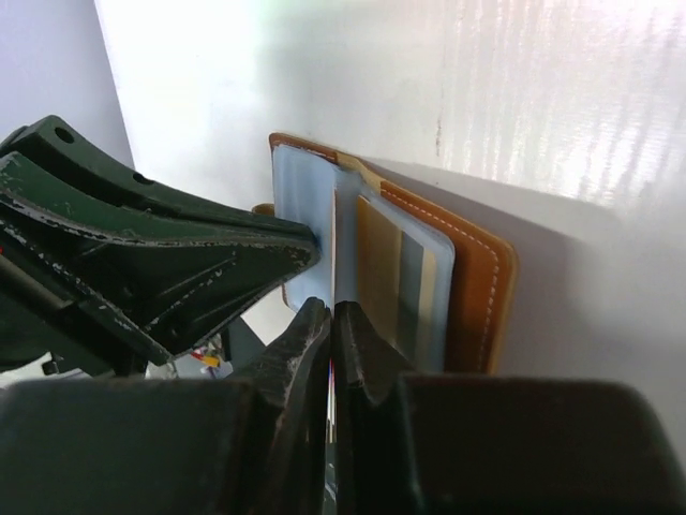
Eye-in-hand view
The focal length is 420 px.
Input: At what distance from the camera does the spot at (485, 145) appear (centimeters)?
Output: about 11.7 cm
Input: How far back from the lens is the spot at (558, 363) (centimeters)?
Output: about 11.7 cm
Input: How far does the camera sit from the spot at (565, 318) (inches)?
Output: about 4.4 in
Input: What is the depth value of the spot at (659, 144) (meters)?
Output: about 0.083 m
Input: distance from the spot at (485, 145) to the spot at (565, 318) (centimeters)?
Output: about 5.1 cm
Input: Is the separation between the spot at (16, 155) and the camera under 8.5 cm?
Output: no
